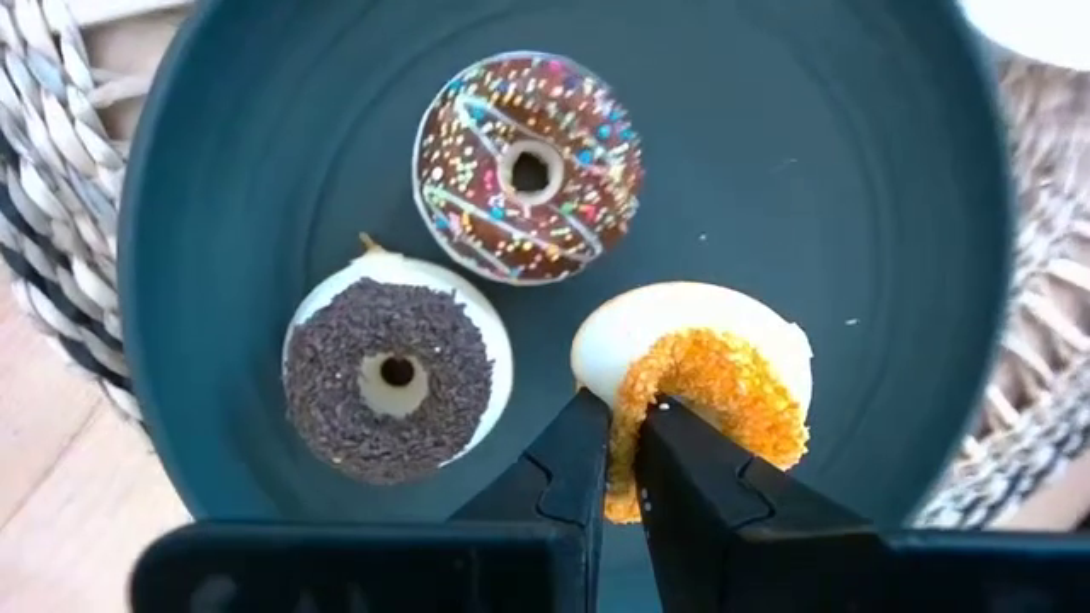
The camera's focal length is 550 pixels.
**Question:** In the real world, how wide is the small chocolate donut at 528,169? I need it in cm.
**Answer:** Around 4.7 centimeters, I'd say.

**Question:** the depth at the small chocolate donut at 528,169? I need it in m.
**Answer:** It's about 0.118 meters away.

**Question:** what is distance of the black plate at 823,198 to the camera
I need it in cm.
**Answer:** Close to 14.6 centimeters.

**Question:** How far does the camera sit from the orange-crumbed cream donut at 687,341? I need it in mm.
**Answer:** About 92 millimeters.

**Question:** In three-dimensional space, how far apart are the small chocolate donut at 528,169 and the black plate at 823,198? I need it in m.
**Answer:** The distance is about 0.082 meters.

